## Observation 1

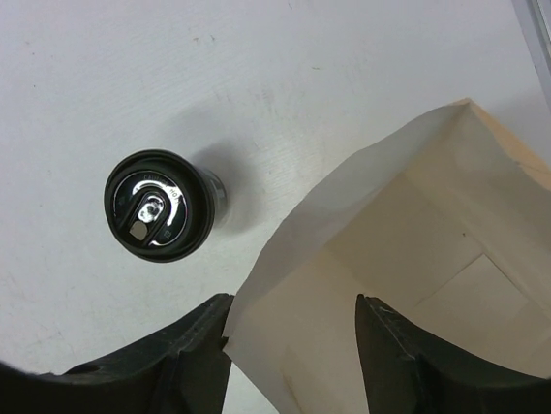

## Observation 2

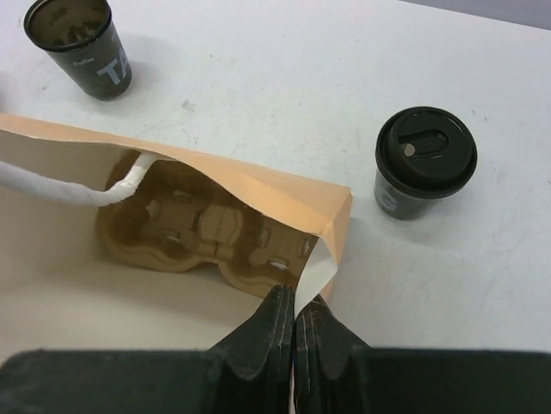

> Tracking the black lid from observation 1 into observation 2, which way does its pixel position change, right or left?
Right.
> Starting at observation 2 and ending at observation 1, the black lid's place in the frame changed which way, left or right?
Left.
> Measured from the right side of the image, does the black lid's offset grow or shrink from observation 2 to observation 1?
Grow.
